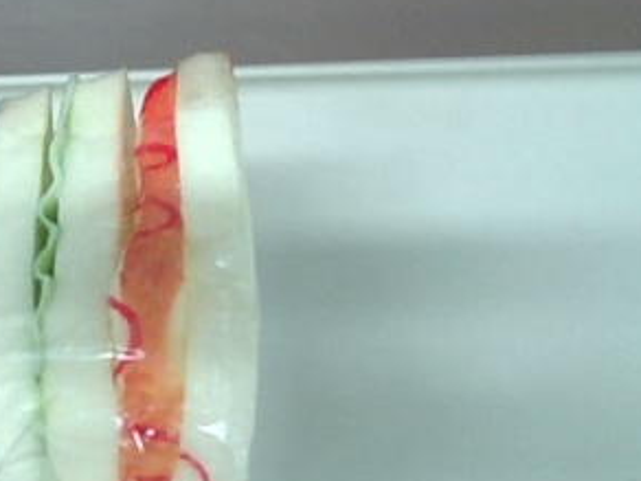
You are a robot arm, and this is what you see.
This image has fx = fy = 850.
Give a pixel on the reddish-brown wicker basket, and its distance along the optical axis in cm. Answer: I don't see any reddish-brown wicker basket in this image.
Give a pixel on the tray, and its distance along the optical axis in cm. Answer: x=574, y=403, 36 cm
